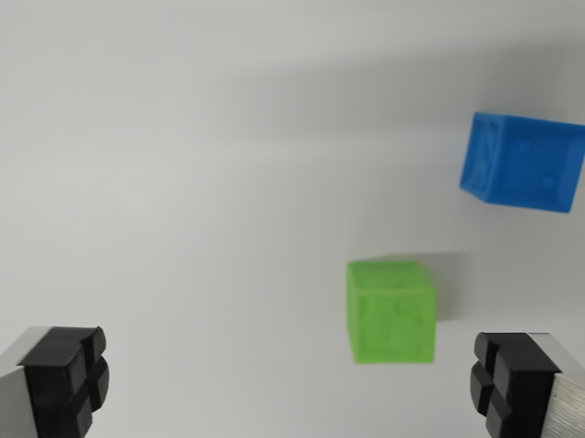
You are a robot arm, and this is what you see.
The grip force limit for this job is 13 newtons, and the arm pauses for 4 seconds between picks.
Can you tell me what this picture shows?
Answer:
A green cube and a blue cube rest on a plain, pale surface, with two dark fingertips at the bottom corners.
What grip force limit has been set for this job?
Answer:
The grip force limit is 13 newtons.
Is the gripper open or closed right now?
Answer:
The gripper is open.
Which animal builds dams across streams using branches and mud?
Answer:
The beaver
Estimate how far from the lens the spot at pixel [126, 288] is. Report lengths in centimetres. Return JSON.
Answer:
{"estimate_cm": 36.1}
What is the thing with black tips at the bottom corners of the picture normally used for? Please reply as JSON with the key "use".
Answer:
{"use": "grasping and picking up objects"}
